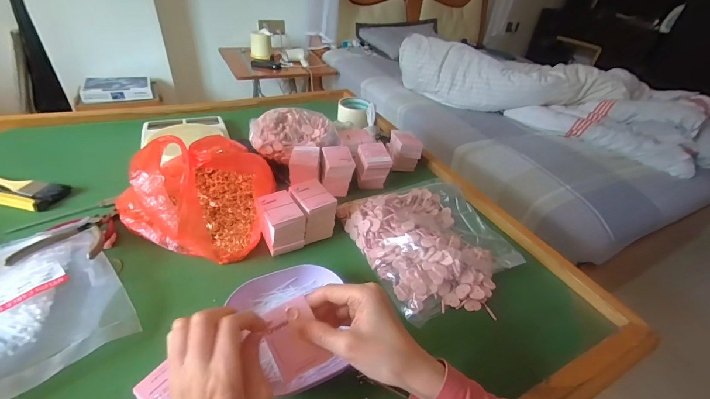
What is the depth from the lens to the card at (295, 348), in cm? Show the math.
Opposite edges: (278, 306), (308, 370)
Real size across the line of sight ≈ 6.3 cm
Apparent size = √((308 − 278)² + (370 − 306)²) = 71 px
Focal length ≈ 330 px
Distance from the camera = focal length × real size ÷ apparent size = 330 × 6.3 ÷ 71 = 29.3 cm
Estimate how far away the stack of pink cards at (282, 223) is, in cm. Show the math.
Opposite edges: (273, 192), (291, 251)
Real size across the line of sight ≈ 8.9 cm
Apparent size = √((291 − 273)² + (251 − 192)²) = 62 px
Distance from the camera = focal length × real size ÷ apparent size = 330 × 8.9 ÷ 62 = 47.4 cm
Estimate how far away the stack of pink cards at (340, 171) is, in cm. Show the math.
Opposite edges: (338, 145), (338, 197)
Real size across the line of sight ≈ 9.4 cm
Apparent size = 197 − 145 = 52 px
Distance from the camera = focal length × real size ÷ apparent size = 330 × 9.4 ÷ 52 = 59.7 cm
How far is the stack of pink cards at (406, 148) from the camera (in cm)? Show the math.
Opposite edges: (404, 131), (404, 171)
Real size across the line of sight ≈ 8.3 cm
Apparent size = 171 − 131 = 40 px
Distance from the camera = focal length × real size ÷ apparent size = 330 × 8.3 ÷ 40 = 68.5 cm
